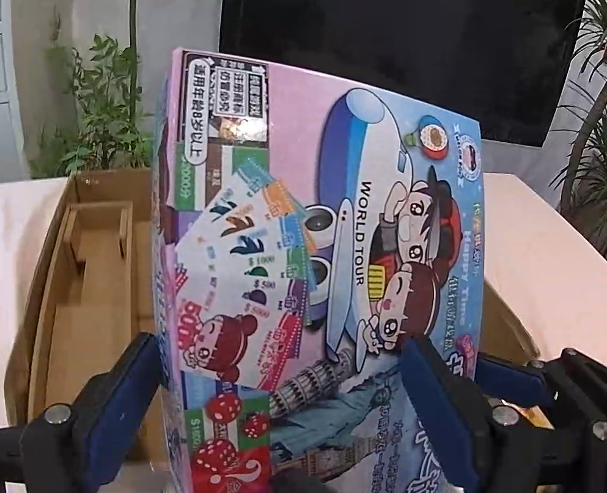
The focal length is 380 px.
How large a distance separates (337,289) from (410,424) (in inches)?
2.61

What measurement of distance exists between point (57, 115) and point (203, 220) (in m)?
0.954

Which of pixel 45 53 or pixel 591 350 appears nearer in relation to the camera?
pixel 591 350

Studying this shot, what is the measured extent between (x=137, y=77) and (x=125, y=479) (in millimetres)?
1029

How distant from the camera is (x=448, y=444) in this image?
7.4cm

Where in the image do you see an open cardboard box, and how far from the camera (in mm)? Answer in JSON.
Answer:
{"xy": [95, 277], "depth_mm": 326}

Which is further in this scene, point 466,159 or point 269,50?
point 269,50

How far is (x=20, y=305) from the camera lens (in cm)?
31.4

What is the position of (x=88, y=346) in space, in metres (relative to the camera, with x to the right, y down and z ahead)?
(-0.171, 0.082, 0.258)

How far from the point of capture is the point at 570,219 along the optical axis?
4.008 feet

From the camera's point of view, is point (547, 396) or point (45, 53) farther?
point (45, 53)

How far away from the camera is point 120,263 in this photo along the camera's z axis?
0.346 metres

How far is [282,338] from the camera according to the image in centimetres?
9.6

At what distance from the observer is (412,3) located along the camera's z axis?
0.718 metres

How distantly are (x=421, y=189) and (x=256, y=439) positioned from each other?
94mm

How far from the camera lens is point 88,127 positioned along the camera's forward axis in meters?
0.800

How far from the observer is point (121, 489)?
195 mm

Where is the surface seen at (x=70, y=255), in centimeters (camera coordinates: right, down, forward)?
(-23.5, 1.2, 32.7)

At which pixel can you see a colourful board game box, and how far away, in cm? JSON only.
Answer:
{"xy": [315, 264], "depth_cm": 10.1}
